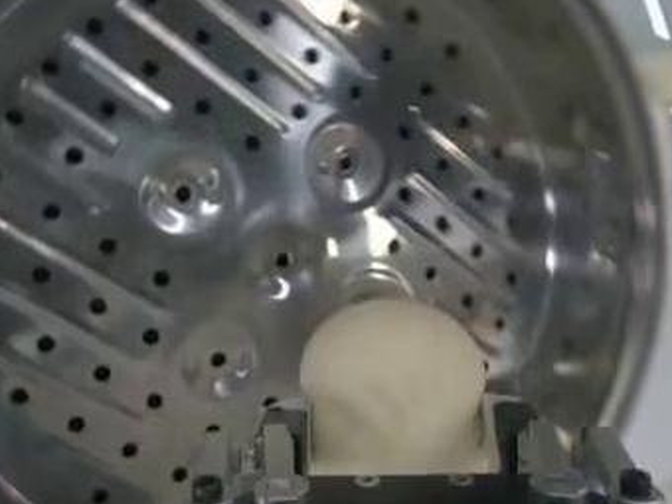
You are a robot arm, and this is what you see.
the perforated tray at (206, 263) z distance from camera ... 27 centimetres.
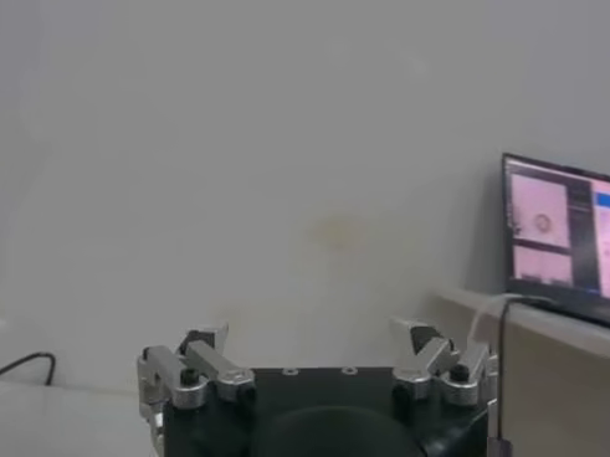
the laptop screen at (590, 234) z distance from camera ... 75 centimetres.
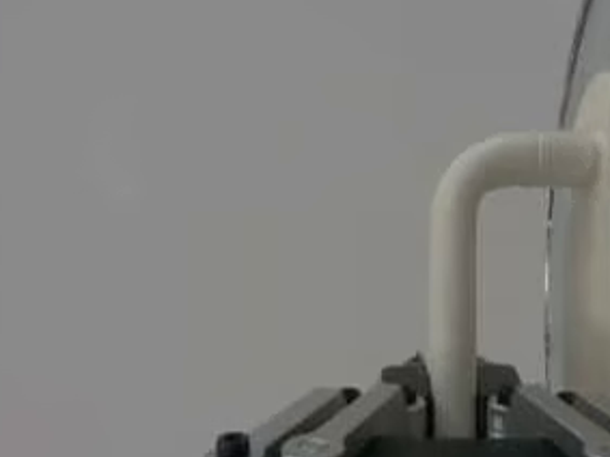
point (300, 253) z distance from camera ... 51 centimetres.
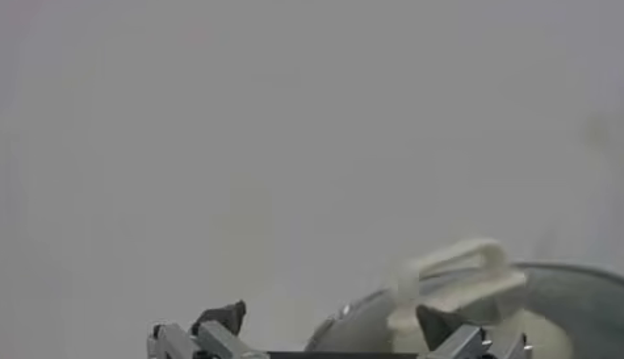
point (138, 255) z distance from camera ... 63 centimetres.
